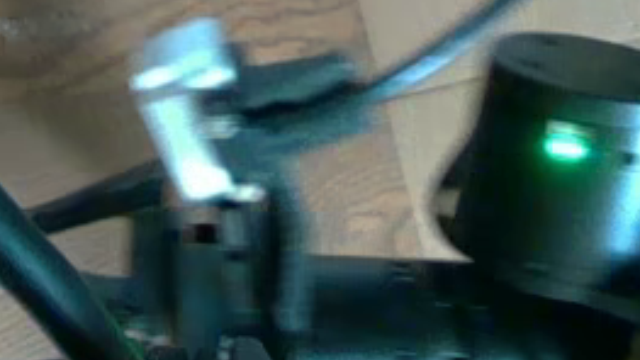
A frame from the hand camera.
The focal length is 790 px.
range to point column 49, row 130 - 18.0 in
straight-line distance point column 322, row 251 to point column 49, row 130 - 13.0 in
lens-to-point column 483, row 276 distance - 9.5 in
